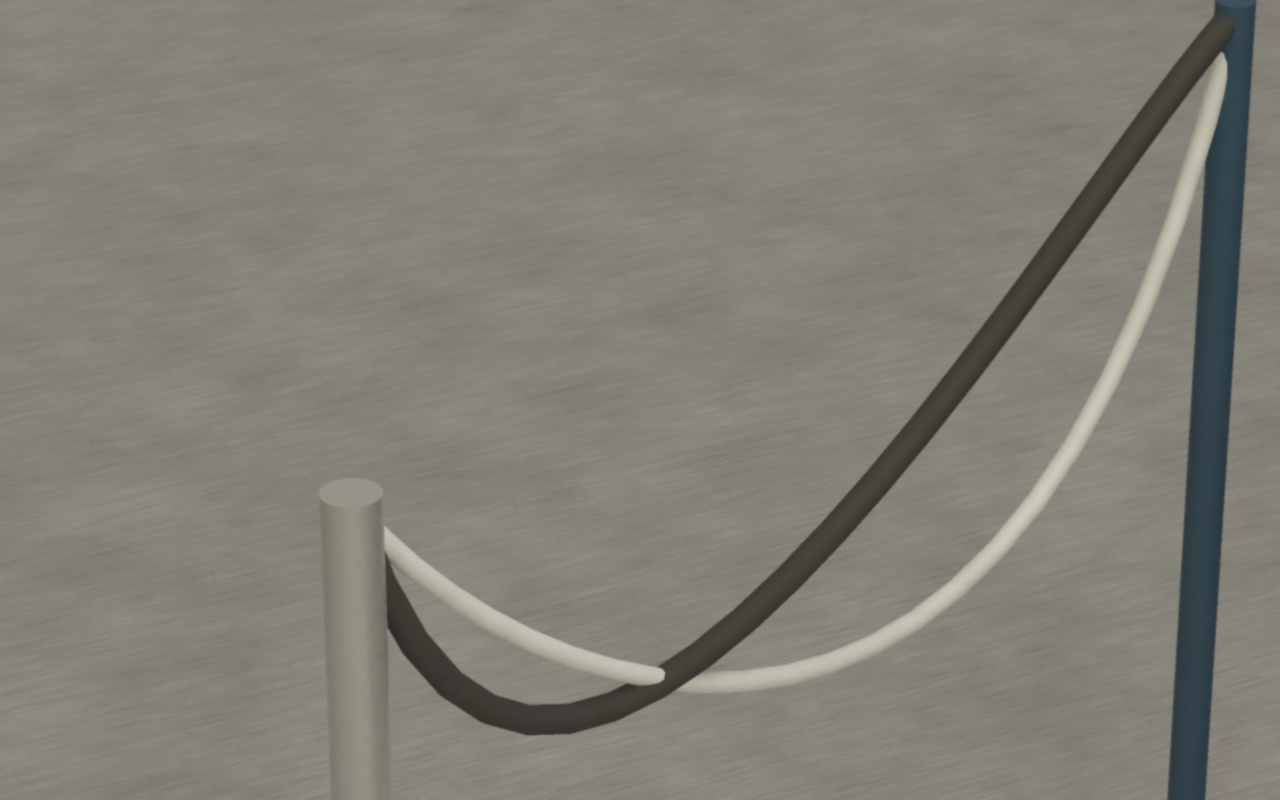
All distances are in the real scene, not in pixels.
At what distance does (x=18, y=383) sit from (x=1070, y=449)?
0.815 meters

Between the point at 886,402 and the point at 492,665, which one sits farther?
the point at 886,402

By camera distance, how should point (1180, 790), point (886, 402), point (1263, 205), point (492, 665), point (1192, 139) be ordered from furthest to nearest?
1. point (1263, 205)
2. point (886, 402)
3. point (492, 665)
4. point (1180, 790)
5. point (1192, 139)

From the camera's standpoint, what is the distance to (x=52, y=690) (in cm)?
195.8

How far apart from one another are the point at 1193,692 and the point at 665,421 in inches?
22.67

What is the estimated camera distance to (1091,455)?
84.97 inches

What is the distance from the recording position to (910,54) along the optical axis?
2.623 metres

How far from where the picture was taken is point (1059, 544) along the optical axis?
207.7 centimetres

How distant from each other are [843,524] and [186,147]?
1077mm

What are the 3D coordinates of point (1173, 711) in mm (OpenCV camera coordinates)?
(201, 118, 1670)

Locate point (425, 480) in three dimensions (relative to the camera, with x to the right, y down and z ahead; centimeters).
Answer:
(-10.4, 3.9, 213.6)

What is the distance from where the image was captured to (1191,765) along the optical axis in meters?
1.674

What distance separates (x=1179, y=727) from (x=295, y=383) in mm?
690

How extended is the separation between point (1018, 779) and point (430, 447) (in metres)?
0.409

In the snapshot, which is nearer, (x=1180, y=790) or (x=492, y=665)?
(x=1180, y=790)

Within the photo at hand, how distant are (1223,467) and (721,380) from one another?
638mm

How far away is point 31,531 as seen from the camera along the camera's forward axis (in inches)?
82.31

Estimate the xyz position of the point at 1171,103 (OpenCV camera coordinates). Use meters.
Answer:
(0.184, -0.103, 1.531)

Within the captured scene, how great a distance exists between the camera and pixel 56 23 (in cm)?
267.0

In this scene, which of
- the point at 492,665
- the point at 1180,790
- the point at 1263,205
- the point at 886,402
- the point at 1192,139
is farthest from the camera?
the point at 1263,205

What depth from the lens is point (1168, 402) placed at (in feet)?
7.249

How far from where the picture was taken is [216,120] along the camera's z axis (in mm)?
2535
